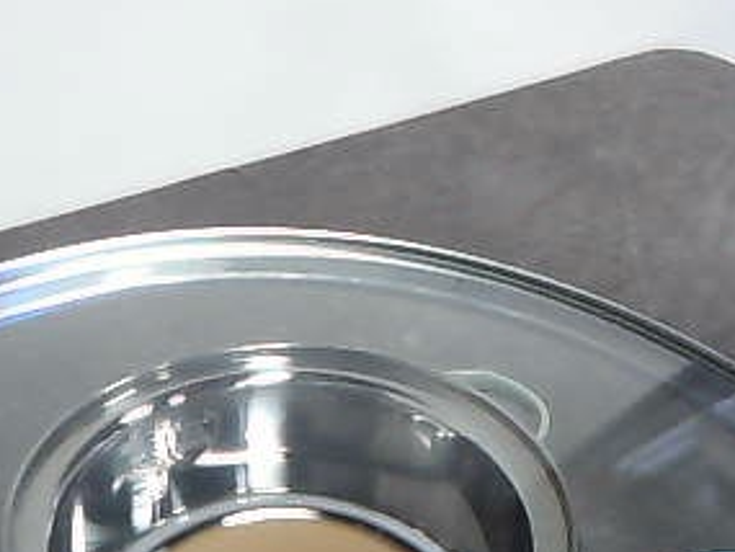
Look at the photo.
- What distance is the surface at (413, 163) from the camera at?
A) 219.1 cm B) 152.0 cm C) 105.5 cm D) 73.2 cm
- C)
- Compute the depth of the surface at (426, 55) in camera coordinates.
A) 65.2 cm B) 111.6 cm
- B)
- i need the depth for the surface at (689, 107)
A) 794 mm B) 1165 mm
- B)
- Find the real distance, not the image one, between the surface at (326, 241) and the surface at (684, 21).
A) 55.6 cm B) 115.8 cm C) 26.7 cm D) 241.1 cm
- B)
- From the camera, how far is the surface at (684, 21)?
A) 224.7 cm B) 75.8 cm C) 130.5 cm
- C)
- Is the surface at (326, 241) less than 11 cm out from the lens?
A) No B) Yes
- A)
